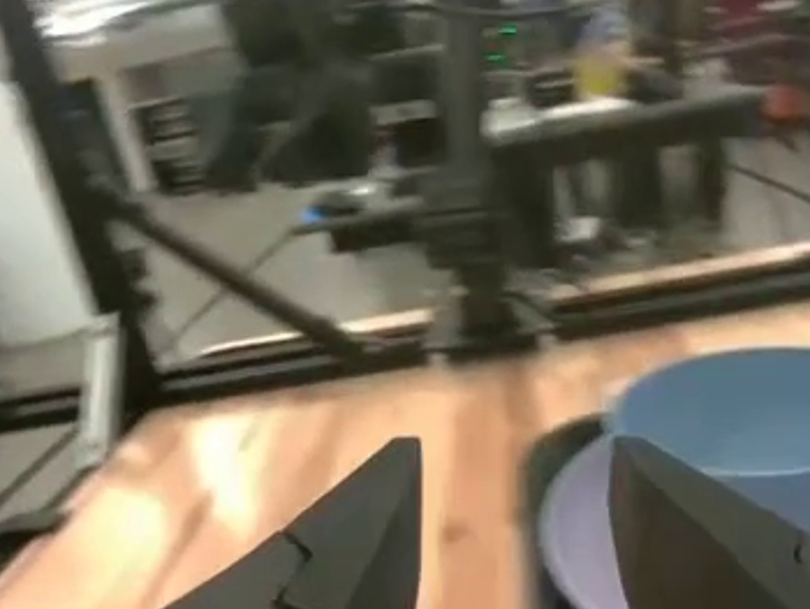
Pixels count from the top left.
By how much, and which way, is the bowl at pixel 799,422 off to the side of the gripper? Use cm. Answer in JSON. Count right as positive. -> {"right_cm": 19.1}
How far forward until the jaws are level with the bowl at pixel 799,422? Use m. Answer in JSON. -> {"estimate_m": 0.285}
